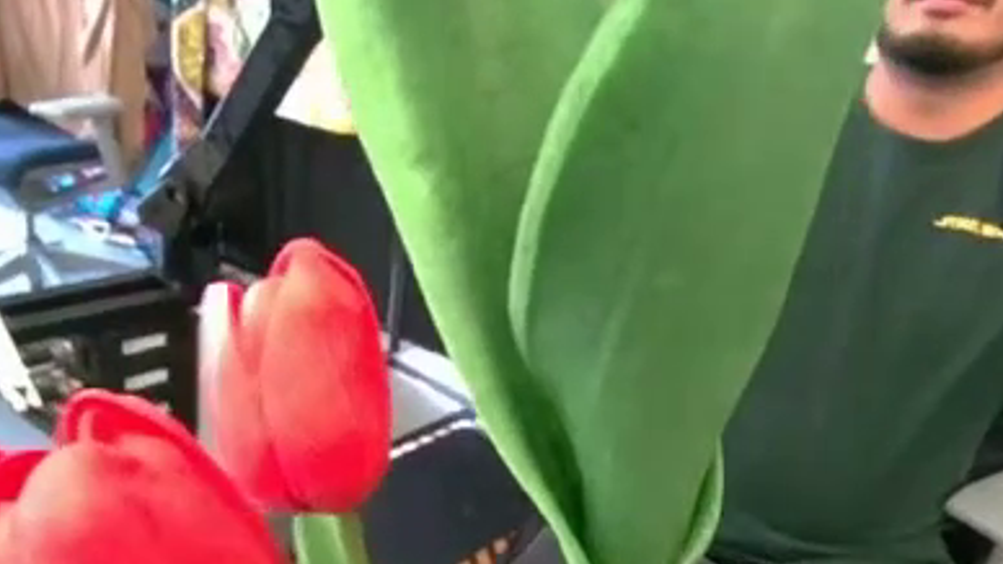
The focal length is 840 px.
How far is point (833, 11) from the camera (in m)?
0.07
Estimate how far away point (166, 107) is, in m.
2.93
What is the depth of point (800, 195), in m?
0.07
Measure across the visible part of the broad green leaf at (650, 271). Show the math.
Actual size: about 2.3 cm
Edge pixels: (520, 229), (775, 313)
Size in the image = sqrt((775 - 520)^2 + (313 - 229)^2) = 268 px
